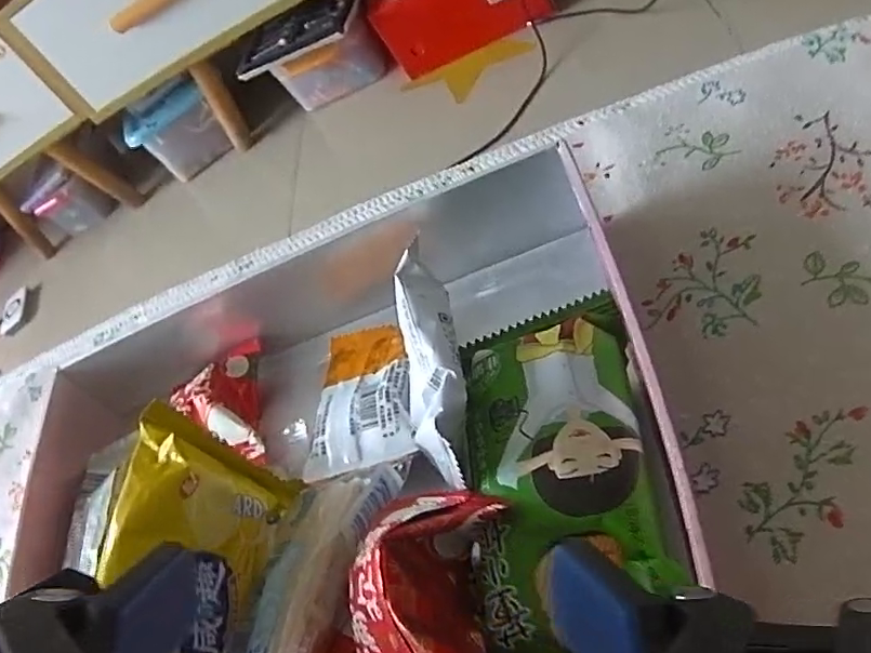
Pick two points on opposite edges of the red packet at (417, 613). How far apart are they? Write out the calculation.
Actual size ≈ 2.9 cm
Edges: (350, 613), (475, 614)
Size in the image = √((475 - 350)² + (614 - 613)²) = 125 px
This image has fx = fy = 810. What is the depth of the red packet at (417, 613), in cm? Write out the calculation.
Distance = focal length · actual size / size in the image = 810 · 2.9 / 125 = 18.8 cm
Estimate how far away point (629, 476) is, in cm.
18.6
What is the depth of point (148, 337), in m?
0.320
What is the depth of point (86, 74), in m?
0.959
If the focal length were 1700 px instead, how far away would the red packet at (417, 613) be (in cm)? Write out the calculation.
Distance = focal length · actual size / size in the image = 1700 · 2.9 / 125 = 39.4 cm
